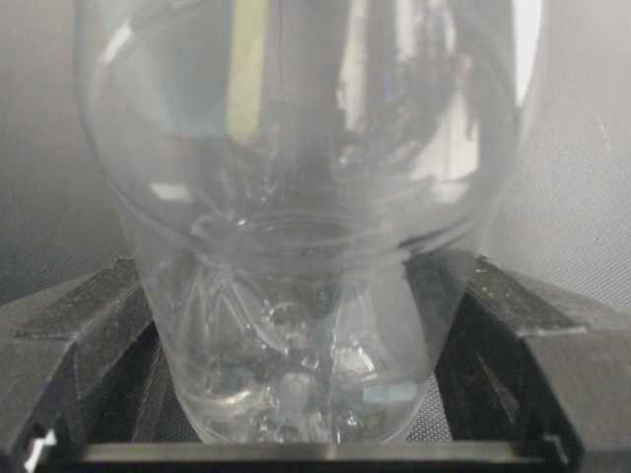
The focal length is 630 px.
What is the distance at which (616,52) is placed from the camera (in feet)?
0.66

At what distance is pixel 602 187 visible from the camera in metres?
0.17

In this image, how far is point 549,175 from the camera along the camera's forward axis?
0.570ft

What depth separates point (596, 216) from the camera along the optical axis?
16.6cm

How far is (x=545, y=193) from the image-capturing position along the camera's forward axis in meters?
0.17

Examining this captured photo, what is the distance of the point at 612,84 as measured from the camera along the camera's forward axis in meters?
0.19

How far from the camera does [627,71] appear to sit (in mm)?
196

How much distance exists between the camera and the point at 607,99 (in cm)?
19.0

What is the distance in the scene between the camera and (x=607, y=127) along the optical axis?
183 millimetres
